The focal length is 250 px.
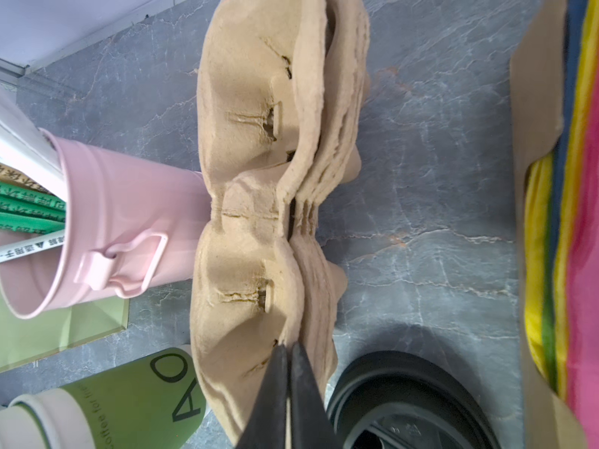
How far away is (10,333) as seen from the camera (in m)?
0.187

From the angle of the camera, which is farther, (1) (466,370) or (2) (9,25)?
(2) (9,25)

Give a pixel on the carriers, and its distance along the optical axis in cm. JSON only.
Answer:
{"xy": [250, 195], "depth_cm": 12.2}

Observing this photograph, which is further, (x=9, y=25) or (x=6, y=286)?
(x=9, y=25)

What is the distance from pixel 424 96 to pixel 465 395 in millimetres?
157

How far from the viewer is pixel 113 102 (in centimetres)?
29.2

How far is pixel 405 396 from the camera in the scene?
5.17 inches

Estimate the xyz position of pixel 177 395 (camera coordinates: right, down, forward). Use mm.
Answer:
(-89, 116, 182)

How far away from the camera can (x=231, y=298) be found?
157mm

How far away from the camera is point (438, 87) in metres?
0.152

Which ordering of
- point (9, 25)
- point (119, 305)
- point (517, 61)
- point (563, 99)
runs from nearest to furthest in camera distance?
point (563, 99) → point (517, 61) → point (119, 305) → point (9, 25)

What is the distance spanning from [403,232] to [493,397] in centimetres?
9.2

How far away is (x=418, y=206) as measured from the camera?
156 millimetres

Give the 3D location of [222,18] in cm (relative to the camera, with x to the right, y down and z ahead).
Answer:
(-4.1, -10.2, 12.7)

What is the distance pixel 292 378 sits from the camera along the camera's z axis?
77 millimetres

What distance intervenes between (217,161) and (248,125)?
2.8 cm

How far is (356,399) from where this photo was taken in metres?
0.141

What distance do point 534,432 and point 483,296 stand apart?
5.6cm
